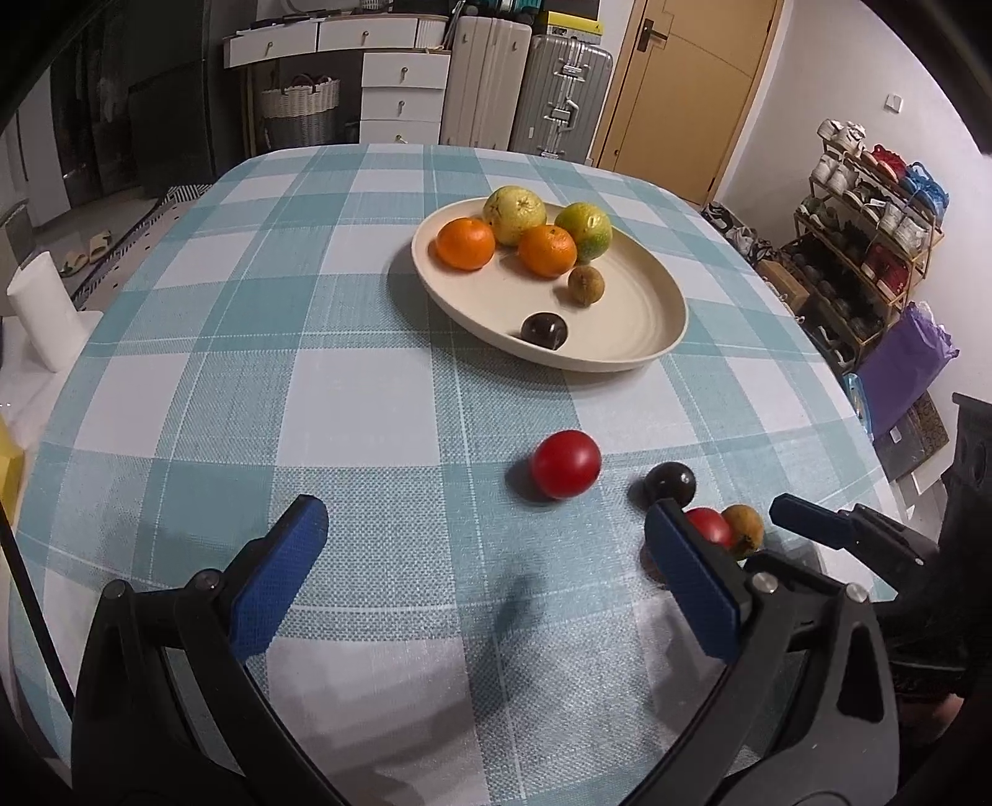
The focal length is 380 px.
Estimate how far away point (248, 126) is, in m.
1.21
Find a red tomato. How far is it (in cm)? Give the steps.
Position in the image: (566, 464)
Endpoints: (535, 484), (597, 445)
Span in pixels = √((597 − 535)² + (484 − 445)²) = 73 px
Physical span ≈ 3.2 cm
Depth = focal length × physical span / span in pixels = 380 × 3.2 / 73 = 16.7 cm
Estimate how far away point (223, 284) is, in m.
0.22
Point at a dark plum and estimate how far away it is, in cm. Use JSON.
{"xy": [670, 482], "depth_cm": 15.9}
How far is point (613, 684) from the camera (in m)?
0.12
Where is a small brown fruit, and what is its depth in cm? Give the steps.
Position in the image: (586, 286)
Endpoints: (571, 271), (599, 299)
Span in pixels = √((599 − 571)² + (299 − 271)²) = 40 px
Physical span ≈ 2.7 cm
Depth = focal length × physical span / span in pixels = 380 × 2.7 / 40 = 25.6 cm
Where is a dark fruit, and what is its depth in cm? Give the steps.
Position in the image: (544, 329)
Endpoints: (522, 324), (567, 335)
Span in pixels = √((567 − 522)² + (335 − 324)²) = 46 px
Physical span ≈ 2.6 cm
Depth = focal length × physical span / span in pixels = 380 × 2.6 / 46 = 21.5 cm
